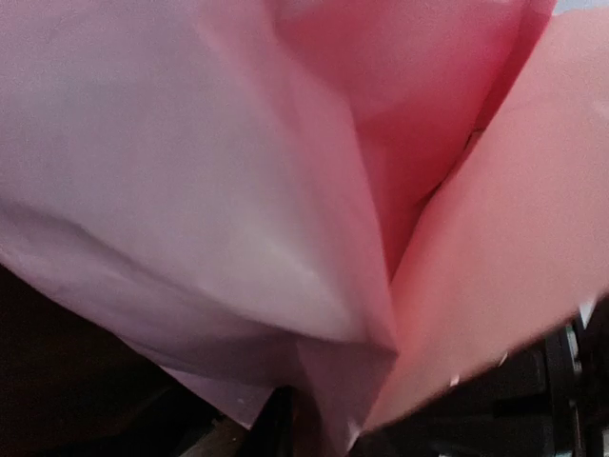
Comparing how far the spot at 512,366 and the spot at 113,288 are from the camera, the farther is the spot at 512,366.
Comparing how far the spot at 460,402 and the spot at 63,327 are from the camera, the farther is the spot at 460,402.
A straight line from the spot at 460,402 to the spot at 127,311 would be 12.0 cm long.
The spot at 63,327 and the spot at 542,377 sit about 17.0 cm from each other.
The distance from the camera to the spot at 127,311 is 8.3 cm.
The estimated distance from the spot at 113,288 to the spot at 469,437 is 13.1 cm.
